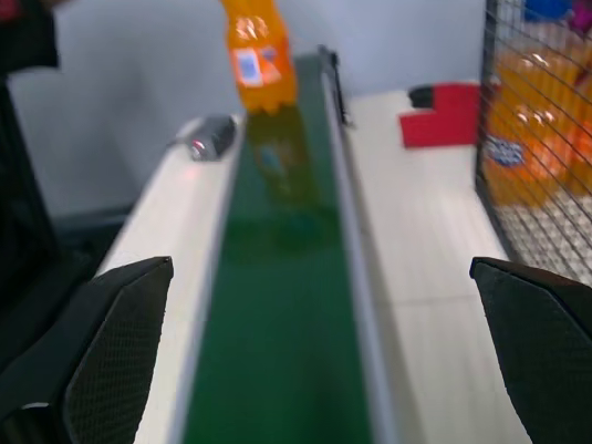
less depth (point 561,373 vs the bottle at 256,43):
point 561,373
less depth (point 116,404 vs point 226,379):
point 116,404
less depth (point 362,295 vs point 393,235):
point 362,295
less depth (point 241,92 vs point 147,391):
point 147,391
